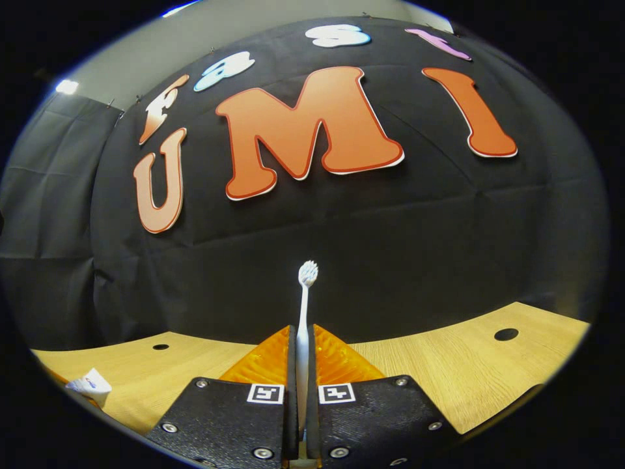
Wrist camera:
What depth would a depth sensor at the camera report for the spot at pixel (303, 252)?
Seen from the camera, the spot at pixel (303, 252) lies at a depth of 37.6 cm.
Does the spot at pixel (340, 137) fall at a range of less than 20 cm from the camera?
no
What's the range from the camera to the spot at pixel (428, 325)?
In camera coordinates, the spot at pixel (428, 325) has a depth of 34.8 cm.
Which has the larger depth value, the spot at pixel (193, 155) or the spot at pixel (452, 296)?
Of the spot at pixel (193, 155) and the spot at pixel (452, 296), the camera is farther from the spot at pixel (193, 155).
